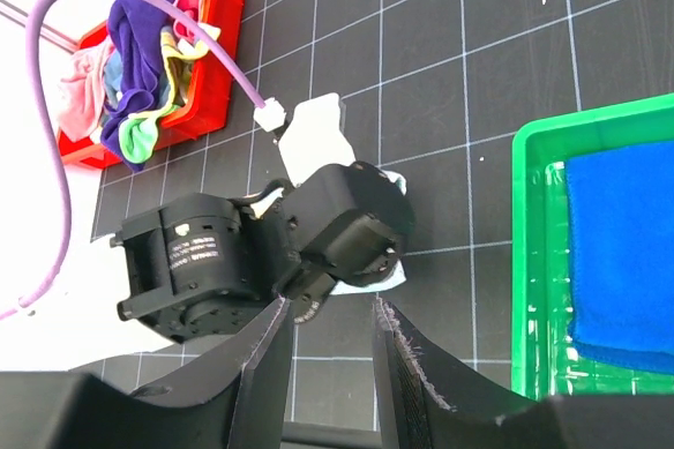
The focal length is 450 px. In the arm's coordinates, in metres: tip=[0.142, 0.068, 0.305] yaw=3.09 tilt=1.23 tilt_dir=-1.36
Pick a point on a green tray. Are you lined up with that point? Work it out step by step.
Green tray: at (548, 366)
Spot straight below the gripper: (518, 350)
Gap right in the image ≈ 0.010 m
Gap up in the image ≈ -0.010 m
Image right, in the arm's axes = (cos(yaw), sin(yaw)) = (cos(3.09), sin(3.09)) = (-0.999, 0.052)
Image up, in the arm's axes = (-sin(yaw), cos(yaw)) = (-0.052, -0.999)
Move = gap right × image right + gap up × image up = 0.010 × (-0.999, 0.052) + (-0.010) × (-0.052, -0.999) = (-0.009, 0.011) m
Target = tip + move = (0.142, 0.068) + (-0.009, 0.011) = (0.133, 0.079) m
Length of the move = √((-0.009)² + 0.011²) = 0.014 m
Lined up (within 0.02 m)? 0.014 < 0.02, so yes
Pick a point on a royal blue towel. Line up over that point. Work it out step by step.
Royal blue towel: at (635, 197)
Spot straight below the gripper: (518, 350)
Gap right in the image ≈ 0.089 m
Gap up in the image ≈ 0.116 m
Image right, in the arm's axes = (cos(yaw), sin(yaw)) = (cos(3.09), sin(3.09)) = (-0.999, 0.052)
Image up, in the arm's axes = (-sin(yaw), cos(yaw)) = (-0.052, -0.999)
Move = gap right × image right + gap up × image up = 0.089 × (-0.999, 0.052) + 0.116 × (-0.052, -0.999) = (-0.095, -0.111) m
Target = tip + move = (0.142, 0.068) + (-0.095, -0.111) = (0.047, -0.043) m
Length of the move = √((-0.095)² + (-0.111)²) = 0.146 m
Lined up before the move (within 0.02 m)? 0.146 ≥ 0.02, so no
